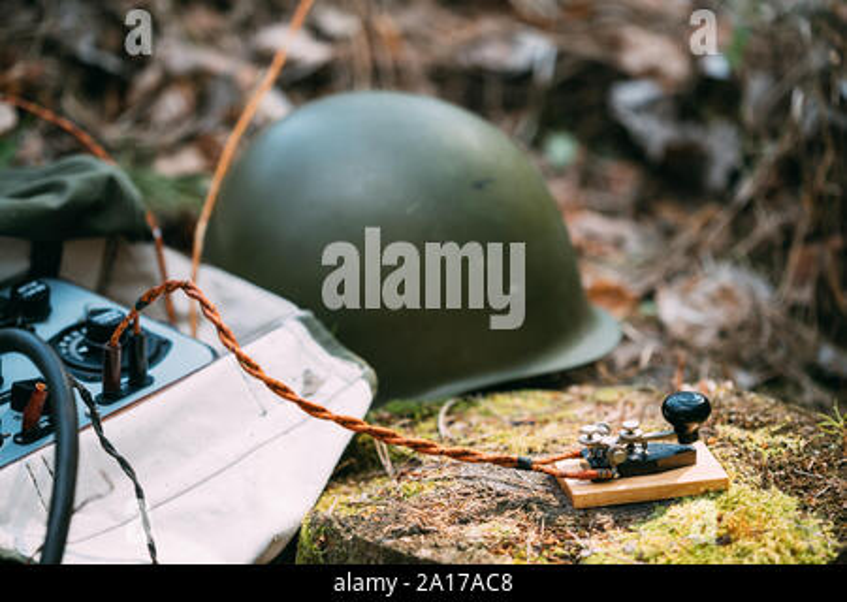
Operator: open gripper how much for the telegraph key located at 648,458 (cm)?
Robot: 5.1 cm
